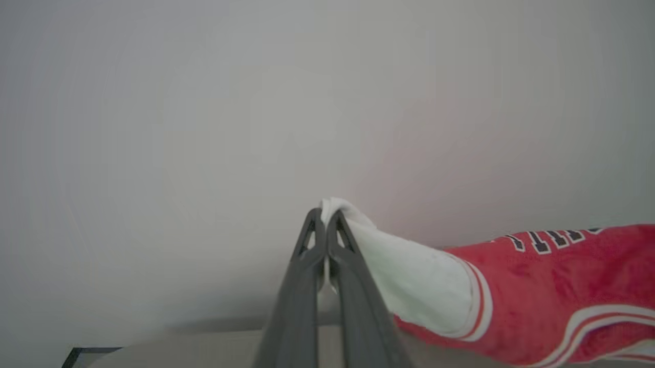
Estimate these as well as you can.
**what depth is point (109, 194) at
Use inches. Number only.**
12.0

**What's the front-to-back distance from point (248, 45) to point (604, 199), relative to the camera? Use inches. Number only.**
5.2

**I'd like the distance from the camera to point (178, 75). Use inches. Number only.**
8.9

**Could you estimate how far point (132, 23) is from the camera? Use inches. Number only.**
7.9

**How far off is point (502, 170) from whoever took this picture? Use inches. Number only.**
12.0

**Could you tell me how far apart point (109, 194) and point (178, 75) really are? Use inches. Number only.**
7.6

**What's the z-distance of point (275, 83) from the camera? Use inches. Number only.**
9.2

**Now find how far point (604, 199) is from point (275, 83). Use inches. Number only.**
19.1

